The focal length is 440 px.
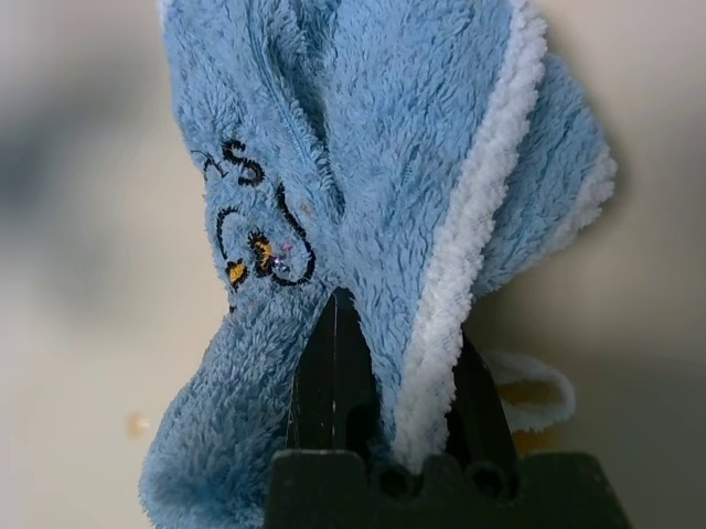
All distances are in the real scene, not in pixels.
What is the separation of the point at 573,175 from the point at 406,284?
47 mm

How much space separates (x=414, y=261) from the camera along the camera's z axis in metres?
0.088

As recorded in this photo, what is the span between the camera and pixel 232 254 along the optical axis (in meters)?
0.128

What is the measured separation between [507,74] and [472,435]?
0.244 feet

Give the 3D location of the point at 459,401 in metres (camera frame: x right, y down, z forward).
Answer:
(0.021, 0.025, 0.080)

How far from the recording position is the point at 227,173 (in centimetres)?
13.0

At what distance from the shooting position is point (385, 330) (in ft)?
0.285

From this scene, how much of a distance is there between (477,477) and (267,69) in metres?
0.111

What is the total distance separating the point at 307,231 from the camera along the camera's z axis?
11.8 centimetres

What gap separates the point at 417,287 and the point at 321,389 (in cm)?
2.7

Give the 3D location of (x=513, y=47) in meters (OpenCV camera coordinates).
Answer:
(0.037, -0.048, 0.094)

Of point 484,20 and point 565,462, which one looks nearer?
point 565,462

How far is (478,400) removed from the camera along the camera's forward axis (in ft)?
0.262

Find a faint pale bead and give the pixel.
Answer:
(137, 423)

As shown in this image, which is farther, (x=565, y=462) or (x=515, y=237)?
(x=515, y=237)

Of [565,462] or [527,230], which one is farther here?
[527,230]

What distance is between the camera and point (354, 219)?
10.1 centimetres

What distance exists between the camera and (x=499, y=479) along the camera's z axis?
63mm
